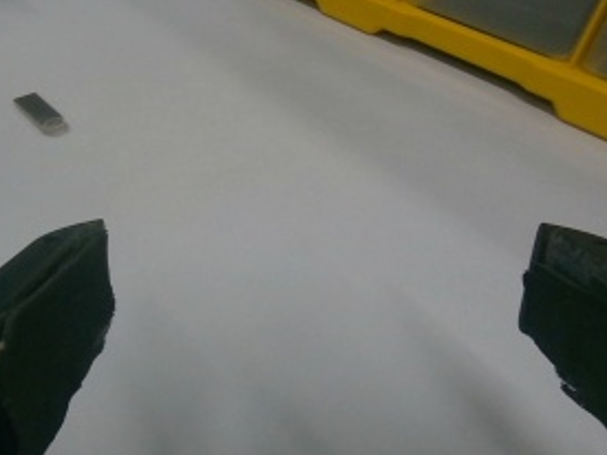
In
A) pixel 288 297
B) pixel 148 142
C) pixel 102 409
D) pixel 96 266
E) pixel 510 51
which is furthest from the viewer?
pixel 510 51

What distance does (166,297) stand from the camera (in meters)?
0.165

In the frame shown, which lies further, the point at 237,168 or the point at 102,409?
the point at 237,168

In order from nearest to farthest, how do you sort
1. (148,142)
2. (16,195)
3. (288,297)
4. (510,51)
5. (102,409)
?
(102,409) < (288,297) < (16,195) < (148,142) < (510,51)

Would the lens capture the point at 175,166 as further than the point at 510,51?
No

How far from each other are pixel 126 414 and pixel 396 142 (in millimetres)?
181

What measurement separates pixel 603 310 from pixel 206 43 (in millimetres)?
297

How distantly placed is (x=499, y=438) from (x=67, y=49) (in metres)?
0.305

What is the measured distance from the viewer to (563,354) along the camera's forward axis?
86 millimetres

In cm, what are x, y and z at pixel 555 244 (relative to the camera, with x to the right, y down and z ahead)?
(4.4, 0.3, 8.7)

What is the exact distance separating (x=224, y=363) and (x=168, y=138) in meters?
0.127

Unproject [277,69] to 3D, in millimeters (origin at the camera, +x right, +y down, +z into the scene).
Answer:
(-17, -99, 298)

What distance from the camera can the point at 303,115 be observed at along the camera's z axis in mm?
260

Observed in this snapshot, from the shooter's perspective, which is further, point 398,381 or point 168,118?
point 168,118

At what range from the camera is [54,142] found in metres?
0.220

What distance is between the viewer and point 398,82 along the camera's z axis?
0.985ft

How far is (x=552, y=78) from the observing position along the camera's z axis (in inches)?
10.96

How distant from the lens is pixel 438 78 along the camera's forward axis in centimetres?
31.0

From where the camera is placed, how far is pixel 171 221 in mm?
191

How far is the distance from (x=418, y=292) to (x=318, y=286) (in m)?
0.037

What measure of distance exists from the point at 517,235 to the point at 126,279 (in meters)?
0.159

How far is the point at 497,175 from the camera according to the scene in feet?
0.786

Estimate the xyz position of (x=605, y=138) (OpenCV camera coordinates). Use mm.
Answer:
(164, -49, 273)
